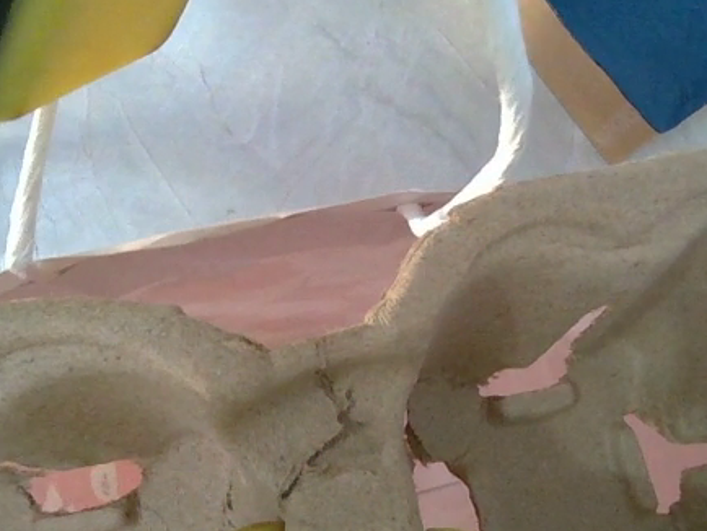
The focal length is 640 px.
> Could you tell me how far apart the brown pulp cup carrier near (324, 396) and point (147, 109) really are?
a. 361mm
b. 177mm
a
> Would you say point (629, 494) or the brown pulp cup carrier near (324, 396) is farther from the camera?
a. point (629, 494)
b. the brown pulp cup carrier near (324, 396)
a
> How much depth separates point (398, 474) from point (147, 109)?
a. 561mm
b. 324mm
b
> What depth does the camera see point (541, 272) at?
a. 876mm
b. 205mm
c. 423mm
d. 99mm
d
